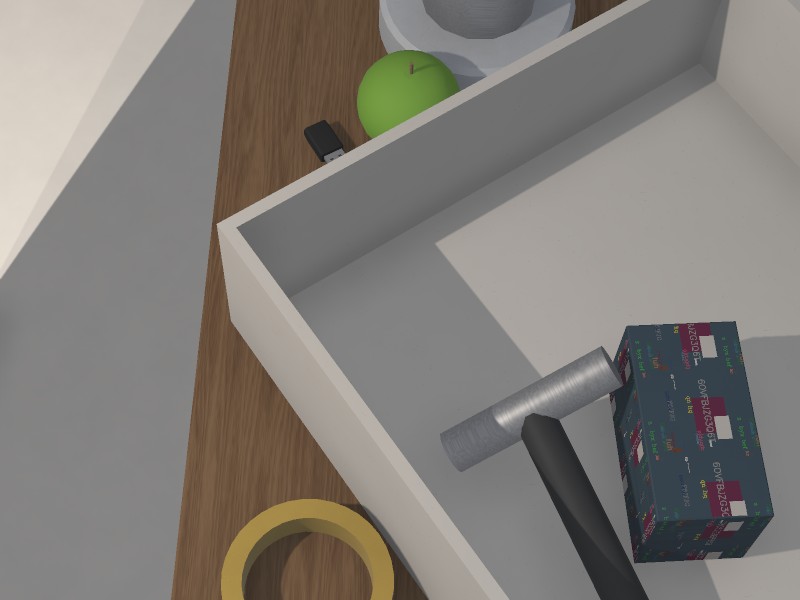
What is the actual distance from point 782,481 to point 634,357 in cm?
13.4

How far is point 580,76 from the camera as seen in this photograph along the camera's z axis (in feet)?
3.11

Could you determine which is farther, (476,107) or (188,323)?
(188,323)

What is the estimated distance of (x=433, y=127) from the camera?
88.0 cm

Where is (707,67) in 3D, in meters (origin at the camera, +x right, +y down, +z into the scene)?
(0.222, -0.168, 1.041)

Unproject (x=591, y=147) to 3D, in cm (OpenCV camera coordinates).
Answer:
(13.4, -10.7, 100.8)

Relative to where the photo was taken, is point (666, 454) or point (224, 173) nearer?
point (666, 454)

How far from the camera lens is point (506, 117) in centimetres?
92.8

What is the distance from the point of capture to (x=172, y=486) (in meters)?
1.64

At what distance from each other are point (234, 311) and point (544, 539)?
240mm

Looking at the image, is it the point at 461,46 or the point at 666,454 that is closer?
the point at 666,454

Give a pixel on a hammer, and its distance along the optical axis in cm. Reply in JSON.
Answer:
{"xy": [556, 461], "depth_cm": 83.4}

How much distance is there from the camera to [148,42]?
6.372 ft

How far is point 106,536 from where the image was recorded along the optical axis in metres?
1.61

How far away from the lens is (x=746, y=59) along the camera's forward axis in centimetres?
99.5

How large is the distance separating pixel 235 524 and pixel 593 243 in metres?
0.30

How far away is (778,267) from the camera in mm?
966

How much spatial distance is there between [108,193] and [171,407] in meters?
0.31
